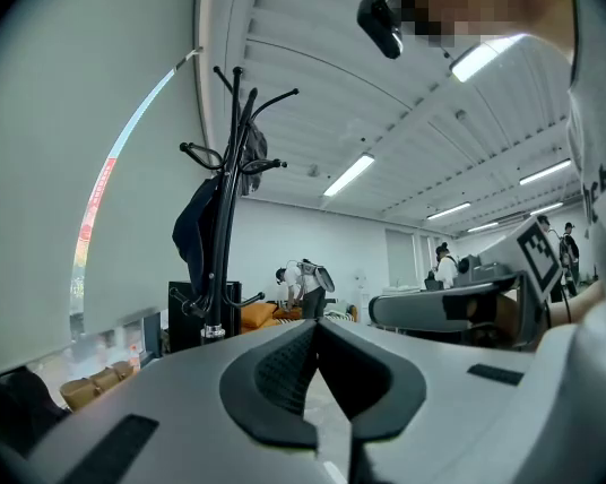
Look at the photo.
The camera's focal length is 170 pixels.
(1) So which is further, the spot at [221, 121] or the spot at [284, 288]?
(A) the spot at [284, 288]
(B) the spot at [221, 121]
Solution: (A)
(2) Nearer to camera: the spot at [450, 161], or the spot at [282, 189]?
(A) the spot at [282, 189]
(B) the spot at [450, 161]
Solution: (B)
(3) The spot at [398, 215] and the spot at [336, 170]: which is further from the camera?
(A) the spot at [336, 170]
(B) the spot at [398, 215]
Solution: (B)
